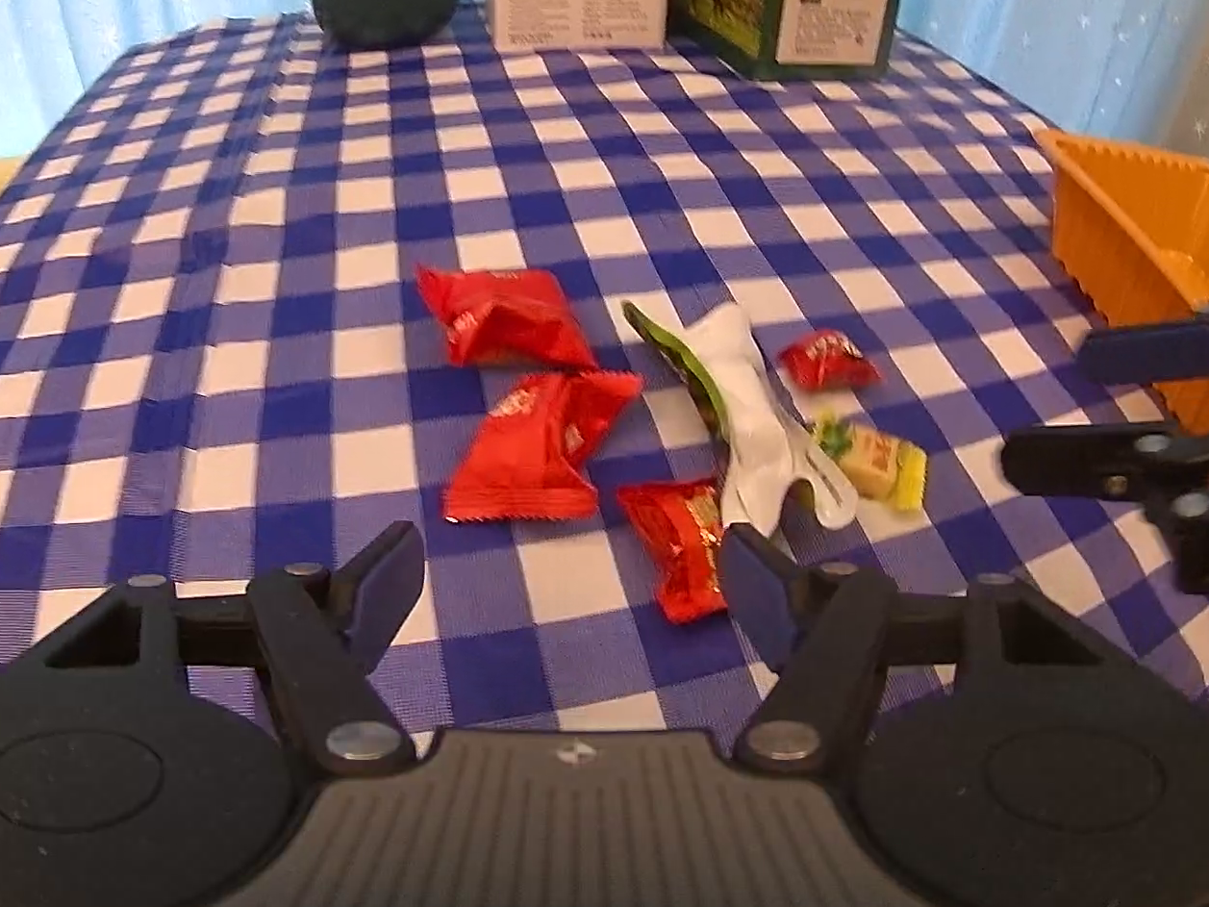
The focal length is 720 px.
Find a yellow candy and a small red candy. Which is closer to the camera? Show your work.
Yellow candy: at (877, 464), depth ≈ 23.3 cm
Small red candy: at (824, 357), depth ≈ 26.4 cm
Depths: 23.3 < 26.4
Answer: yellow candy
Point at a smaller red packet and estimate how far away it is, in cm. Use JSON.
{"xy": [679, 544], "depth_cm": 20.2}
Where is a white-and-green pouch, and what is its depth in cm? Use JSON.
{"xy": [739, 396], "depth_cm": 23.9}
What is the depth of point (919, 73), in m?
0.546
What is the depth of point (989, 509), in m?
0.232
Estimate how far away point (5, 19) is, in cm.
74.0
